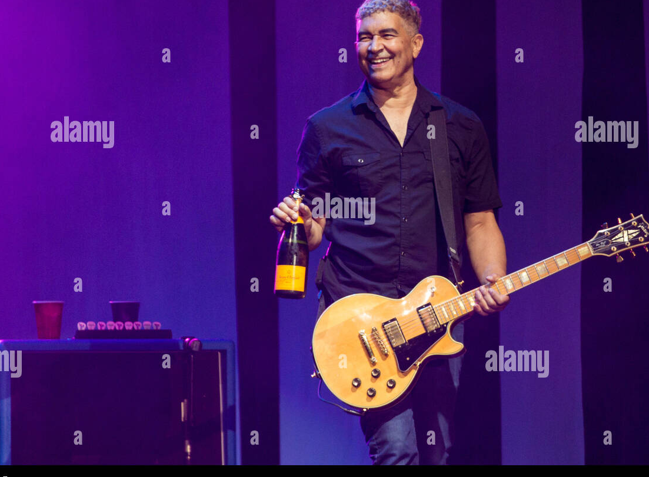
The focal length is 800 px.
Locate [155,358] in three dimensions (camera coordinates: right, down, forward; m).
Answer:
(-0.69, 0.49, 3.32)

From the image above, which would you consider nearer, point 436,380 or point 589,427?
point 436,380

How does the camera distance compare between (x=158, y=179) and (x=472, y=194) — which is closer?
(x=472, y=194)

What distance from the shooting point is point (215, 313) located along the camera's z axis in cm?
418

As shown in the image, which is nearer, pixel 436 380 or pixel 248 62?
pixel 436 380

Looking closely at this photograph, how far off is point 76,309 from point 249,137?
1.27 meters

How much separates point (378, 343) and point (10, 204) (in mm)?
2285

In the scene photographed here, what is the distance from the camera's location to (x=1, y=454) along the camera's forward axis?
3.18 metres

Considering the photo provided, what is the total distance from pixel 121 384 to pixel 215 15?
6.52ft

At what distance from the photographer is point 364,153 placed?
322cm

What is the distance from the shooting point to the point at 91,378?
130 inches

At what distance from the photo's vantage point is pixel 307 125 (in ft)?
11.1

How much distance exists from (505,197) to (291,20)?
1437 millimetres

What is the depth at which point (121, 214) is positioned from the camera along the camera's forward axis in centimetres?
423

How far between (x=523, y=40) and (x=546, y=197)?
819 millimetres

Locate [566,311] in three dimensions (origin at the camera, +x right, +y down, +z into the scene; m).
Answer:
(1.23, 0.37, 4.06)

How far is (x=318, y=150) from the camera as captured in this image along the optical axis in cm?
330

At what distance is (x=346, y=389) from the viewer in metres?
3.04

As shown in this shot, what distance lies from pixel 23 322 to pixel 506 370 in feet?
8.23

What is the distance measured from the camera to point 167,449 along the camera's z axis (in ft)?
10.8

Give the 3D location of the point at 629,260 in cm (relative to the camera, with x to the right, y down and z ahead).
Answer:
(154, 11, 402)
